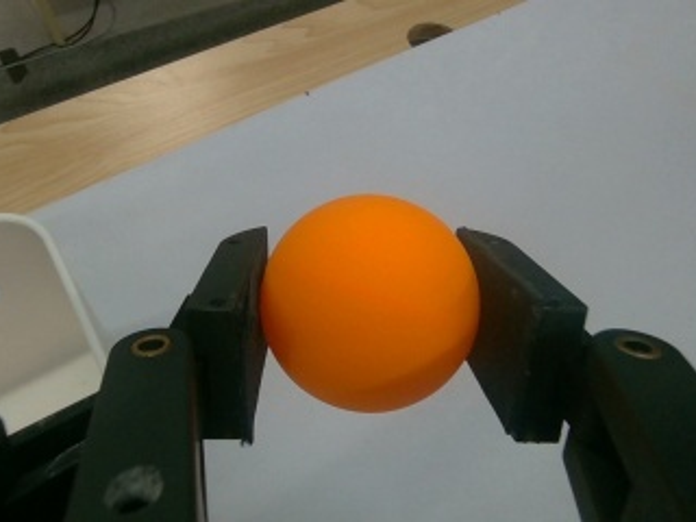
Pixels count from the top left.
**Question:** Distance of the spot at pixel (x=238, y=453) from the lens? Roughly is fine. Say it as you would aloud.
**Answer:** Twenty-one centimetres

**Question:** The spot at pixel (x=207, y=35) vs the spot at pixel (x=27, y=312): how much deeper into the scene is the first? Roughly is fine. Say it as you would aloud.
**Answer:** One hundred twenty-three centimetres

**Question:** How far off is the spot at pixel (x=286, y=431) from whoever took this picture? Roughly is fine. Say it as you would aloud.
**Answer:** Twenty-two centimetres

**Question:** What's the range from the camera to the spot at pixel (x=673, y=460)? Roughly is fine. Say it as you would aloud.
**Answer:** Five centimetres

**Question:** How far is the spot at pixel (x=38, y=146) from where the picture was taken? Roughly is fine. Say it as you would aloud.
**Answer:** Thirty-one centimetres

**Question:** what is distance of the spot at pixel (x=623, y=142) to the camera
Roughly is fine. Say it as you would aloud.
**Answer:** Thirty-five centimetres

**Question:** need distance the spot at pixel (x=623, y=142) to the spot at pixel (x=673, y=460)
Roughly is fine. Say it as you would aloud.
**Answer:** Thirty-five centimetres

